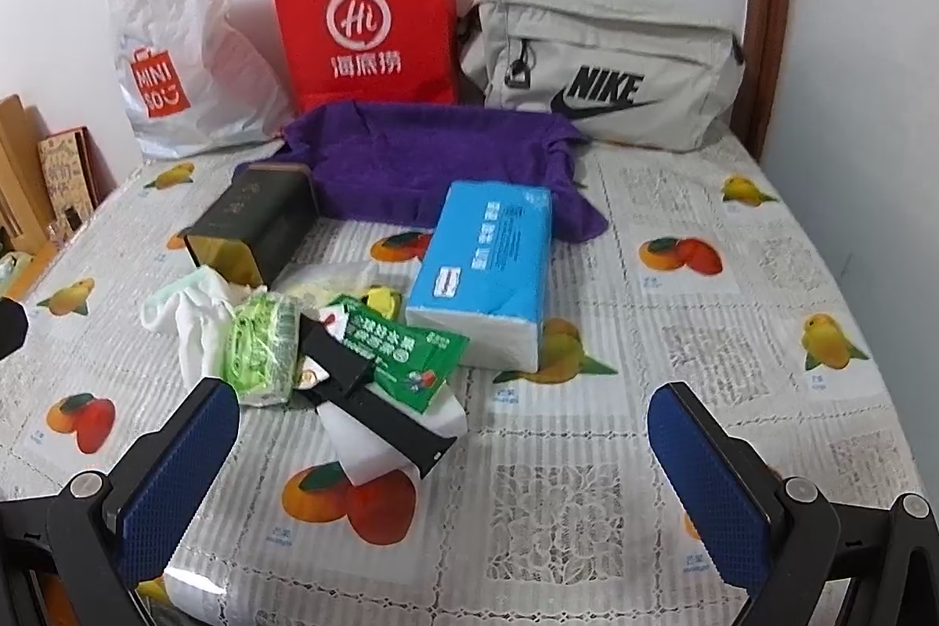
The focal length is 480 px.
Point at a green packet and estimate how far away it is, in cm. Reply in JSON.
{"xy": [414, 360], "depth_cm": 29.8}
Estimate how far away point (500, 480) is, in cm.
26.8
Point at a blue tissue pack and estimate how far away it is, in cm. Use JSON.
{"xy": [479, 286], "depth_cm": 32.0}
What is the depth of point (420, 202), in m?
0.46
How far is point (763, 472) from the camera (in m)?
0.07
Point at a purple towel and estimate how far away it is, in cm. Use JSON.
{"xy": [384, 162], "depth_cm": 57.0}
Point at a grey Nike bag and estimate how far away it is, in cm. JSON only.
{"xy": [631, 74], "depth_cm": 53.1}
